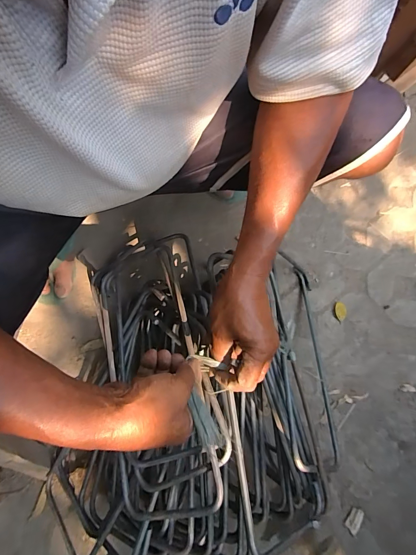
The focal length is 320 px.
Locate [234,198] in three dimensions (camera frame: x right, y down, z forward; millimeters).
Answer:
(56, -173, 674)

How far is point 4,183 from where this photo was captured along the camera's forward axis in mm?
234

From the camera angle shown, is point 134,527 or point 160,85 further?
point 134,527

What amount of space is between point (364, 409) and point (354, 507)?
0.166 meters

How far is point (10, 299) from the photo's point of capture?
0.327m

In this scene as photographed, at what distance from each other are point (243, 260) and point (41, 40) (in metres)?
0.257

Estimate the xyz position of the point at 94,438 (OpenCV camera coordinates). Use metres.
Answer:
(-0.090, 0.126, 0.255)

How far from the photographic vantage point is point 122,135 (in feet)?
0.865

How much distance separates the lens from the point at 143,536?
430 mm

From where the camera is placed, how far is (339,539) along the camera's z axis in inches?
24.08

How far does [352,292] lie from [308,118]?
1.591 feet

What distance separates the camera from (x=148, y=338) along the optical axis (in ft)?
1.864

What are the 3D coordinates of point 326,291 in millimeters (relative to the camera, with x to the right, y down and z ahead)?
(247, 25, 689)

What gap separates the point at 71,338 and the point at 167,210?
12.58 inches

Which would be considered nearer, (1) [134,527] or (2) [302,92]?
(2) [302,92]

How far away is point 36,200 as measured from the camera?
27.4 centimetres

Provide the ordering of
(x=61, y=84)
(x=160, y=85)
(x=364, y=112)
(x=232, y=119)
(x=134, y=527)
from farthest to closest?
1. (x=134, y=527)
2. (x=232, y=119)
3. (x=364, y=112)
4. (x=160, y=85)
5. (x=61, y=84)

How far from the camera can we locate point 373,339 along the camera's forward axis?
680mm

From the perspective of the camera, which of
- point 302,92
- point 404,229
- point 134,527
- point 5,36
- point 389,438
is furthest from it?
point 404,229

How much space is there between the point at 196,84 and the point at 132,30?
7.5 cm

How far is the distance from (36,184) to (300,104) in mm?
257

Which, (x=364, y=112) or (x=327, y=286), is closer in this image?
(x=364, y=112)

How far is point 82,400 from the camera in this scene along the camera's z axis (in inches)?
10.25
